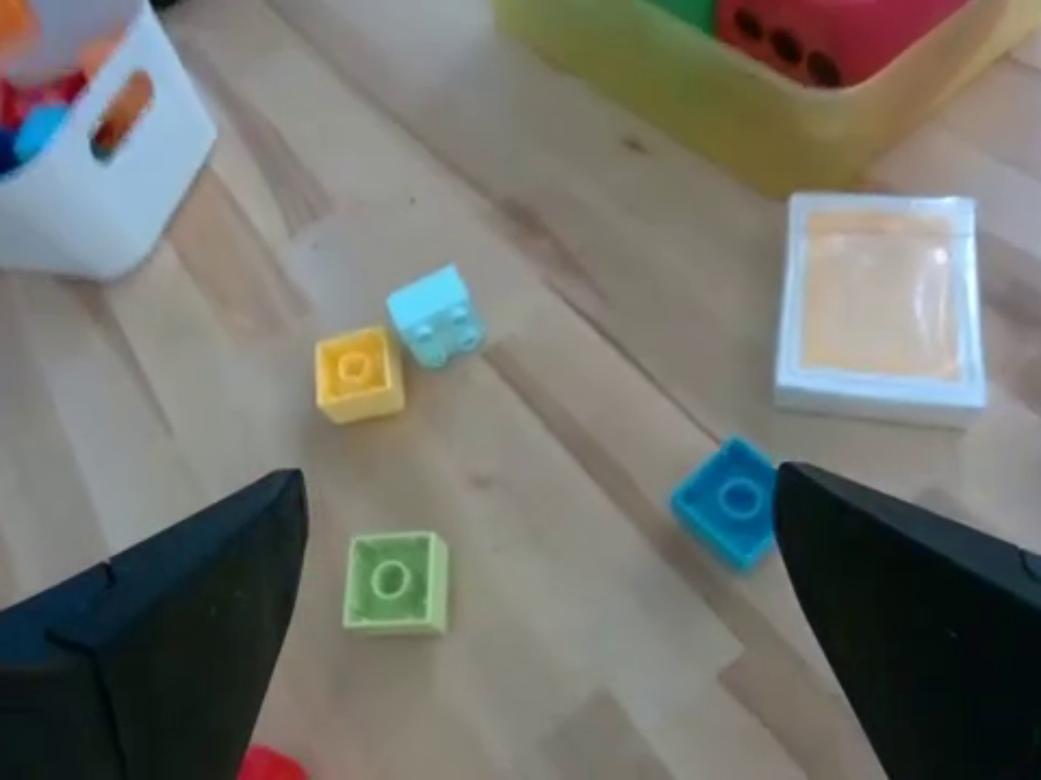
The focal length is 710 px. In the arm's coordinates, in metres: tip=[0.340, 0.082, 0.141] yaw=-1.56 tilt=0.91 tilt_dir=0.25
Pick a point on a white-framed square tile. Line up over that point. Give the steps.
White-framed square tile: at (883, 302)
Going straight down, the gripper lands at: (656, 653)
Gap right in the picture ≈ 0.096 m
Gap up in the picture ≈ 0.114 m
Picture right, in the arm's axes = (cos(yaw), sin(yaw)) = (cos(-1.56), sin(-1.56)) = (0.011, -1.000)
Picture up, in the arm's axes = (-sin(yaw), cos(yaw)) = (1.000, 0.011)
Move = gap right × picture right + gap up × picture up = 0.096 × (0.011, -1.000) + 0.114 × (1.000, 0.011) = (0.115, -0.095) m
Goal = tip + move = (0.340, 0.082) + (0.115, -0.095) = (0.455, -0.013) m
Distance to move = √(0.115² + (-0.095)²) = 0.149 m
Already lined up (within 0.02 m)? 0.149 ≥ 0.02, so no
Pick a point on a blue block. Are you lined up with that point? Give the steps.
Blue block: at (729, 503)
Going straight down, the gripper lands at: (656, 653)
Gap right in the picture ≈ 0.030 m
Gap up in the picture ≈ 0.043 m
Picture right, in the arm's axes = (cos(yaw), sin(yaw)) = (cos(-1.56), sin(-1.56)) = (0.011, -1.000)
Picture up, in the arm's axes = (-sin(yaw), cos(yaw)) = (1.000, 0.011)
Move = gap right × picture right + gap up × picture up = 0.030 × (0.011, -1.000) + 0.043 × (1.000, 0.011) = (0.043, -0.030) m
Goal = tip + move = (0.340, 0.082) + (0.043, -0.030) = (0.383, 0.052) m
Distance to move = √(0.043² + (-0.030)²) = 0.052 m
Lined up (within 0.02 m)? 0.052 ≥ 0.02, so no
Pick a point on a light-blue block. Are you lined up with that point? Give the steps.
Light-blue block: at (432, 319)
Going straight down, the gripper lands at: (656, 653)
Gap right in the picture ≈ -0.072 m
Gap up in the picture ≈ 0.126 m
Picture right, in the arm's axes = (cos(yaw), sin(yaw)) = (cos(-1.56), sin(-1.56)) = (0.011, -1.000)
Picture up, in the arm's axes = (-sin(yaw), cos(yaw)) = (1.000, 0.011)
Move = gap right × picture right + gap up × picture up = -0.072 × (0.011, -1.000) + 0.126 × (1.000, 0.011) = (0.125, 0.073) m
Goal = tip + move = (0.340, 0.082) + (0.125, 0.073) = (0.465, 0.155) m
Distance to move = √(0.125² + 0.073²) = 0.145 m
Lined up (within 0.02 m)? 0.145 ≥ 0.02, so no
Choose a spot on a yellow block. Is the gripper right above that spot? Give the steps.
Yellow block: at (356, 373)
Going straight down, the gripper lands at: (656, 653)
Gap right in the picture ≈ -0.109 m
Gap up in the picture ≈ 0.113 m
Picture right, in the arm's axes = (cos(yaw), sin(yaw)) = (cos(-1.56), sin(-1.56)) = (0.011, -1.000)
Picture up, in the arm's axes = (-sin(yaw), cos(yaw)) = (1.000, 0.011)
Move = gap right × picture right + gap up × picture up = -0.109 × (0.011, -1.000) + 0.113 × (1.000, 0.011) = (0.112, 0.110) m
Goal = tip + move = (0.340, 0.082) + (0.112, 0.110) = (0.452, 0.192) m
Distance to move = √(0.112² + 0.110²) = 0.157 m
Lined up (within 0.02 m)? 0.157 ≥ 0.02, so no
